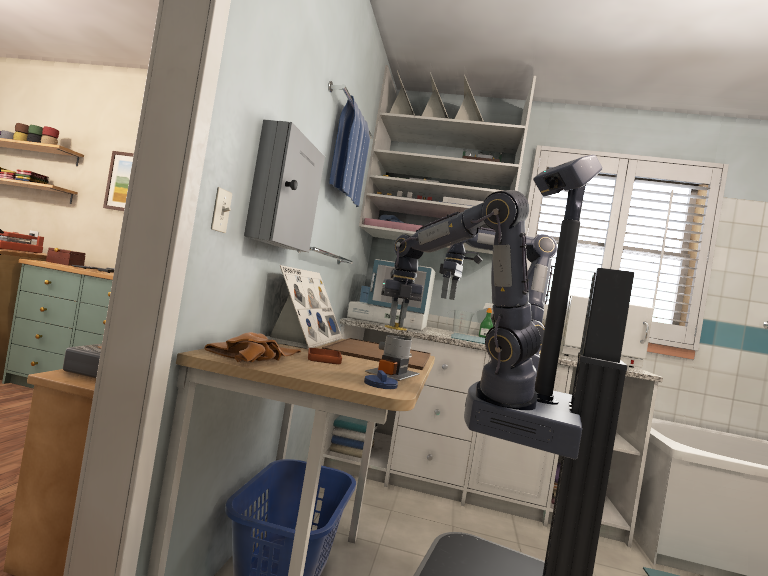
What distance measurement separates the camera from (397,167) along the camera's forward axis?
112.90 inches

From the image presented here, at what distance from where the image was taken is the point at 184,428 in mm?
1124

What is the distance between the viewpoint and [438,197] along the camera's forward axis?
284.5 centimetres

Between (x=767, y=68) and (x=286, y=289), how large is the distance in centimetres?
255.1

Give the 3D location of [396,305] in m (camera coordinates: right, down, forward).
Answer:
(0.036, 0.051, 1.267)

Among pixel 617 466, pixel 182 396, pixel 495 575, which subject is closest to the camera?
pixel 182 396

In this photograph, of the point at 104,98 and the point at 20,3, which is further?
the point at 104,98

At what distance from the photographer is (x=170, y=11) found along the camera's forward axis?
1024mm

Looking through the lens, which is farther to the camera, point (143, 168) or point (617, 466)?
point (617, 466)

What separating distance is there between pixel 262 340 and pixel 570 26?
80.94 inches

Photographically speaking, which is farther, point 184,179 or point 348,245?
point 348,245

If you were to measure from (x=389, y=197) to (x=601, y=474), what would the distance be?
1838 millimetres

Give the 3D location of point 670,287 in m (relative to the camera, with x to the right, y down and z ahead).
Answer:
(2.954, -0.005, 4.518)

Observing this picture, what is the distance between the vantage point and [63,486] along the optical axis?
1335 mm

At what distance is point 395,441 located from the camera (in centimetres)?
238.4

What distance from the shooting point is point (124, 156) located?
11.105ft

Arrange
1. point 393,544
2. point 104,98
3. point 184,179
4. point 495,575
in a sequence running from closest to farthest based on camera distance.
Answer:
point 184,179, point 495,575, point 393,544, point 104,98

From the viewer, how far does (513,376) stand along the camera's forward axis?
1.103 metres

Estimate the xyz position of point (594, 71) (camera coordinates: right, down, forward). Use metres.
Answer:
(1.165, -1.198, 2.424)

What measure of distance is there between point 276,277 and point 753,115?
9.677ft

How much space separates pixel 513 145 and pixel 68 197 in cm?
340.0

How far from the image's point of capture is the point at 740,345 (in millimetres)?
2620

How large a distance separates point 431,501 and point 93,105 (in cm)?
379.6
